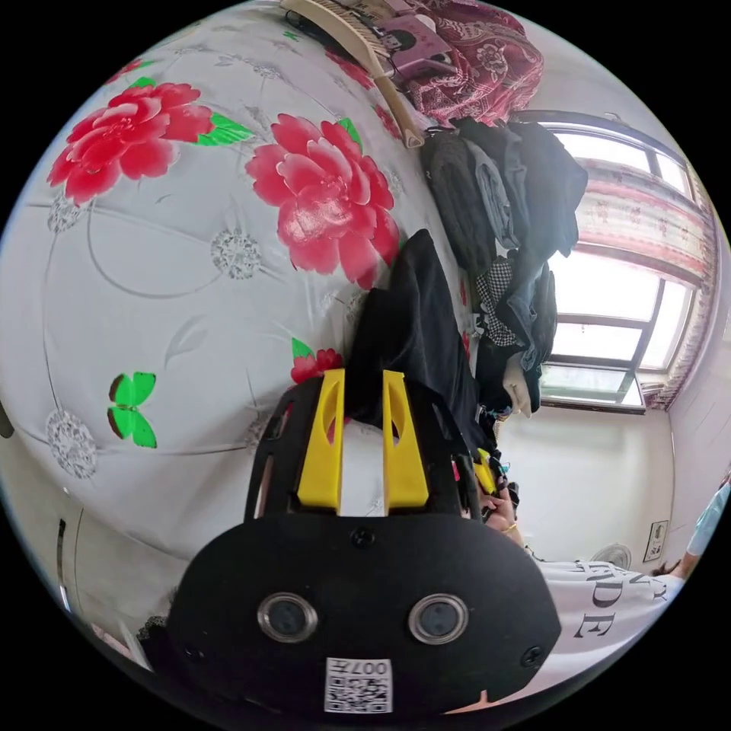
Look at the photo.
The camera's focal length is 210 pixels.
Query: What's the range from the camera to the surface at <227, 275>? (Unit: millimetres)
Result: 109 mm.
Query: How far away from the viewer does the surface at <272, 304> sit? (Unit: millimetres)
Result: 137 mm.
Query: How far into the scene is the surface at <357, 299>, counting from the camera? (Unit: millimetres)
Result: 210 mm.
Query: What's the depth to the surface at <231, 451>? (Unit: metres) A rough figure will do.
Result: 0.11 m.
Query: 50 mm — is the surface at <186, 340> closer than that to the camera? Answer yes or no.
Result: No.
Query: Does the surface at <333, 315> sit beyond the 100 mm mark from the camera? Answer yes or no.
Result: Yes.
